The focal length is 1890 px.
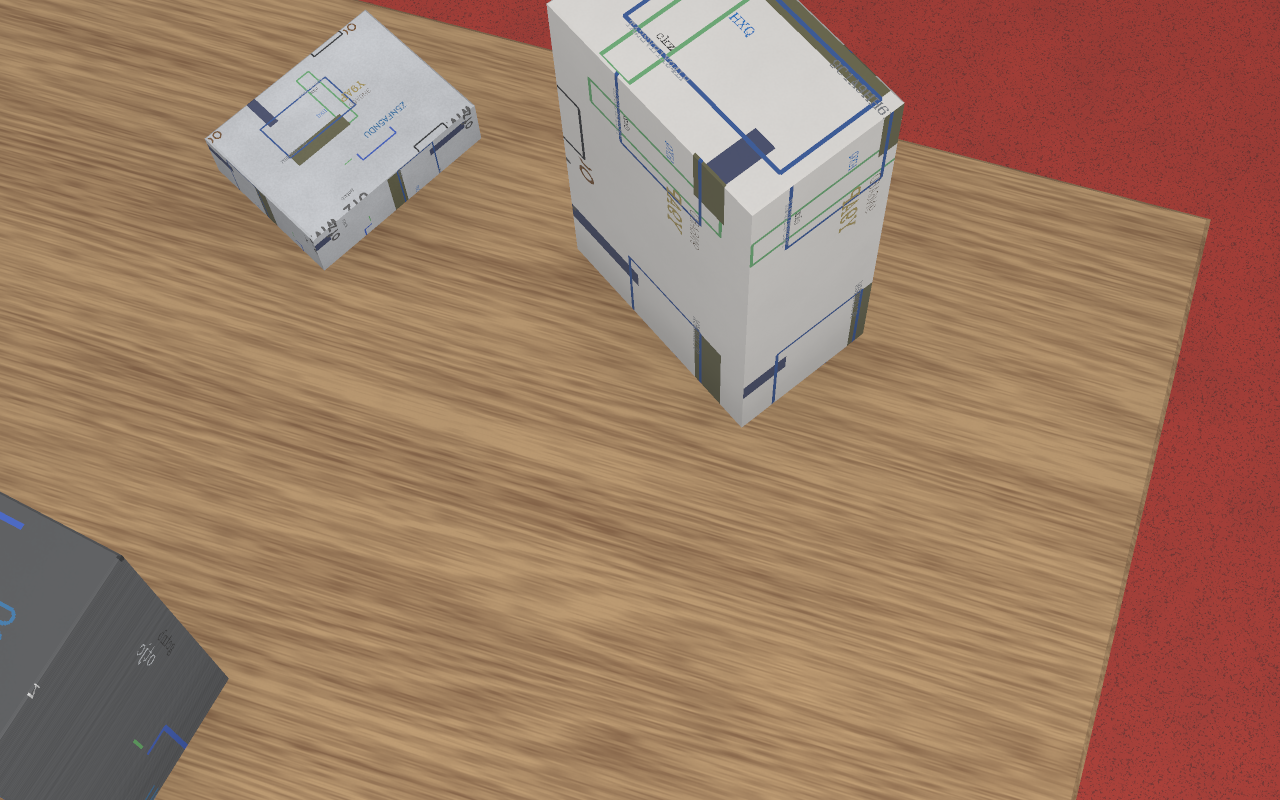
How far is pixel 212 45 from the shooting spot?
0.80 meters

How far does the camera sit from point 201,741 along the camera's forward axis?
679 mm

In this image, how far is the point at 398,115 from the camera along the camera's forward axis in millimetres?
751

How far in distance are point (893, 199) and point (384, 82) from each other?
0.687 ft

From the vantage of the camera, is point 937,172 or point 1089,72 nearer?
point 937,172

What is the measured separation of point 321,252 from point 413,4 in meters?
0.86

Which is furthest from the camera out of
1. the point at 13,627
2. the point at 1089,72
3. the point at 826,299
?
the point at 1089,72

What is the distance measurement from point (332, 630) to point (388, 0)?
0.96 meters

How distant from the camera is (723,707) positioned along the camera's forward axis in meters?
0.68

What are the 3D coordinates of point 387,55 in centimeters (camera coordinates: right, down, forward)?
(-10.2, -13.9, 76.3)

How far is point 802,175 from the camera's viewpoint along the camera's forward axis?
574 mm

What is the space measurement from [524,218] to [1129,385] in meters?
0.25

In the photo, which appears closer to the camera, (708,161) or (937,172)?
(708,161)

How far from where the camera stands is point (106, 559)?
1.835ft

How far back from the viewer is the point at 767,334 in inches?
25.98

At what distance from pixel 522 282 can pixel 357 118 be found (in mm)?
93

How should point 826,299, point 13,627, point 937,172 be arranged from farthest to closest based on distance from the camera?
point 937,172 > point 826,299 > point 13,627

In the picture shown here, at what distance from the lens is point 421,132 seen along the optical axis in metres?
0.75

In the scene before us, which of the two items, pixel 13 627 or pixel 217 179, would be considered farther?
pixel 217 179

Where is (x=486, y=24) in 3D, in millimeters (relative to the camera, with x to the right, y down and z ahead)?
(-125, -307, 1545)

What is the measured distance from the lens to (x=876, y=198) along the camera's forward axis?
2.070 feet

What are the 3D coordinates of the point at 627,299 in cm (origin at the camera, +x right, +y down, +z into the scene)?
(-0.5, -3.9, 74.0)

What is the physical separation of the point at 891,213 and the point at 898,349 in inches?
2.36
